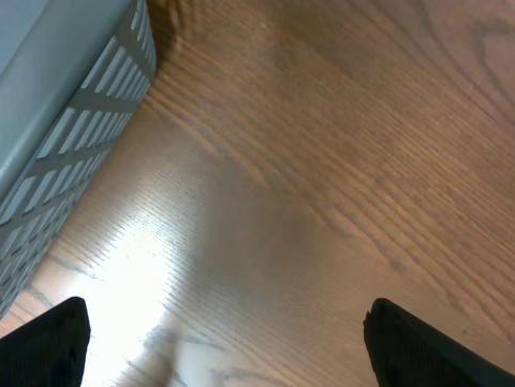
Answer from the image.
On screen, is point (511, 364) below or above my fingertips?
below
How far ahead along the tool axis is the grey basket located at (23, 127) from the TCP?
around 3.8 centimetres
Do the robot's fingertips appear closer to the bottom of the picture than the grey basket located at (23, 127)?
yes
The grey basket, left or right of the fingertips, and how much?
left 6.4 centimetres
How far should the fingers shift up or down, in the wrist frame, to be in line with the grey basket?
up 4.3 centimetres
